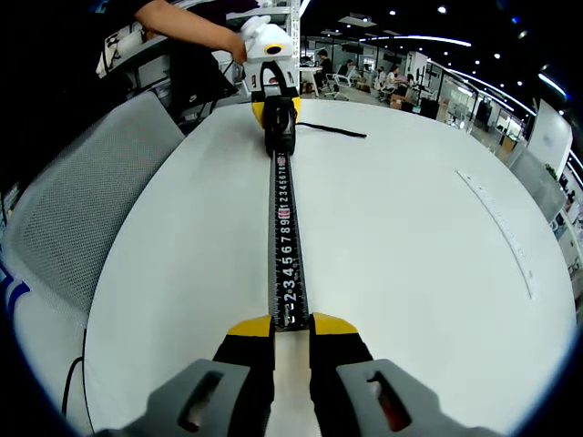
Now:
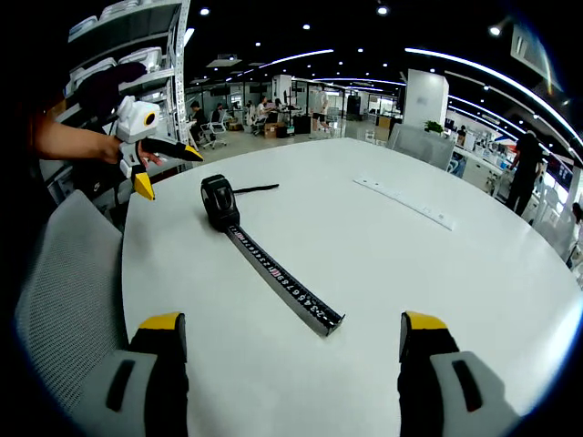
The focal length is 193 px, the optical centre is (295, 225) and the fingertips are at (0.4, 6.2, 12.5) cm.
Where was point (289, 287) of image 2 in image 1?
[284, 238]
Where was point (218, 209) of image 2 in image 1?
[272, 130]
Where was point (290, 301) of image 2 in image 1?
[271, 258]
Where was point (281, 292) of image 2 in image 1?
[271, 242]
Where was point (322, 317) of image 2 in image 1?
[287, 302]
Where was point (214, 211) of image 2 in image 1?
[269, 132]
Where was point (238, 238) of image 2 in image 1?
[277, 162]
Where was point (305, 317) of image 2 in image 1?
[271, 289]
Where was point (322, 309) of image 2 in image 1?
[298, 292]
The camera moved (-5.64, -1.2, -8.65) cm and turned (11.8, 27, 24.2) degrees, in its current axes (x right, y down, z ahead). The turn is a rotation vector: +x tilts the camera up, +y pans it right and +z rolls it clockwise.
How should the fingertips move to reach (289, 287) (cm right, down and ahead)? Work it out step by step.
In image 1: (284, 238)
Lens distortion: small
With the camera's turn undone = (284, 238) rotated by (-11.8, -27, -24.2) degrees = (200, 309)
Parallax in x = 200 - 289 = -89 px
Pixels from centre = 200 - 295 = -95 px
Depth = (focal length * move right - pixels from centre * move ahead) / parallax = (193 * (-5.64) - (-95) * (-8.65)) / (-89) = (-1088.52 - 821.75) / (-89) = -1910.27 / (-89) = 21.5 cm
Right of the camera ≈ -0.7 cm
Down from the camera ≈ 7.2 cm
From the fingertips = (right, down, depth) - fingertips = (-0.7, 7.2, 21.5) - (0.4, 6.2, 12.5) = (-1.1, 1.0, 9.0) cm
Between the fingers? no
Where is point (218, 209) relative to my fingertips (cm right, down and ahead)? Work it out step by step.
In image 1: (272, 130)
Lens distortion: small
With the camera's turn undone = (272, 130) rotated by (-11.8, -27, -24.2) degrees = (137, 200)
Parallax in x = 137 - 218 = -81 px
Pixels from centre = 137 - 295 = -158 px
Depth = (focal length * move right - pixels from centre * move ahead) / parallax = (193 * (-5.64) - (-158) * (-8.65)) / (-81) = (-1088.52 - 1366.7) / (-81) = -2455.22 / (-81) = 30.3 cm
Right of the camera ≈ -12.9 cm
Down from the camera ≈ -2.6 cm
From the fingertips = (right, down, depth) - fingertips = (-12.9, -2.6, 30.3) - (0.4, 6.2, 12.5) = (-13.3, -8.8, 17.8) cm
Between the fingers? no
